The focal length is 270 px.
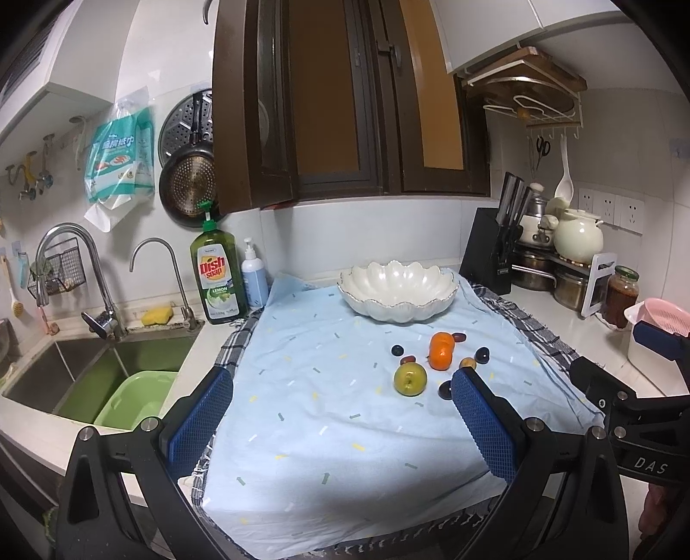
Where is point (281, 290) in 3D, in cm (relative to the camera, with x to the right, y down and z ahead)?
(-16.0, -0.6, 69.0)

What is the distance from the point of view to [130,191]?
47.2 cm

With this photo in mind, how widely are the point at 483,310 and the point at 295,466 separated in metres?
0.513

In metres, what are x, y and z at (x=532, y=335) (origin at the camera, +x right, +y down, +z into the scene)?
(0.399, 0.090, 0.445)

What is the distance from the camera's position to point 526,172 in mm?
661

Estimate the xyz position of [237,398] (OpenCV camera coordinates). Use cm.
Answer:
(-15.9, 16.1, 36.0)

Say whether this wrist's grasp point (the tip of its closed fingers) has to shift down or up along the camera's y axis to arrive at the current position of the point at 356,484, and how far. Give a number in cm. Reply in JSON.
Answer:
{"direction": "down", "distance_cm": 16.8}

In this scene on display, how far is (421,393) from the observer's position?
35.2 cm

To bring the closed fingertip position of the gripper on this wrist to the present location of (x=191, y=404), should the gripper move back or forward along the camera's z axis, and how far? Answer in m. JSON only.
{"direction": "back", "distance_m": 0.056}

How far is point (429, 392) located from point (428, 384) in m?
0.019

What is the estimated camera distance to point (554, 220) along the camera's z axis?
1.517 feet

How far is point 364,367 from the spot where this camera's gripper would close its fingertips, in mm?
310

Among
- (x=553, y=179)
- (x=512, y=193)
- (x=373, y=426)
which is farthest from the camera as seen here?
(x=553, y=179)

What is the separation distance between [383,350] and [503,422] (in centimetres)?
40.5

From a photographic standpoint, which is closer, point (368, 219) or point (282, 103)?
point (282, 103)

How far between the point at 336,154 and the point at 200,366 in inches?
27.79

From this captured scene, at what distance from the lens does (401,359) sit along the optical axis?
1.370ft

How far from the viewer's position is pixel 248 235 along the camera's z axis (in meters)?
0.655

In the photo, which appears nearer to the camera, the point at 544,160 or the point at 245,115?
the point at 245,115

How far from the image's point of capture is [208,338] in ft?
1.790

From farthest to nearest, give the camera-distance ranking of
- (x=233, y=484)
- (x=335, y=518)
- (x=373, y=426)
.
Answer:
(x=373, y=426) → (x=233, y=484) → (x=335, y=518)

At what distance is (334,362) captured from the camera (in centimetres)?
44.5

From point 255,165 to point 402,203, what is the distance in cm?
44.2

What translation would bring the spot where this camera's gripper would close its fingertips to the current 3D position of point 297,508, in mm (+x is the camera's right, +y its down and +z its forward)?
(-45, 185, 70)

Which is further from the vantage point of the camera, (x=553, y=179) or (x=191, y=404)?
(x=553, y=179)

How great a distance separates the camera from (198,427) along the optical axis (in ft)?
0.237

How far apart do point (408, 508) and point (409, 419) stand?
0.127m
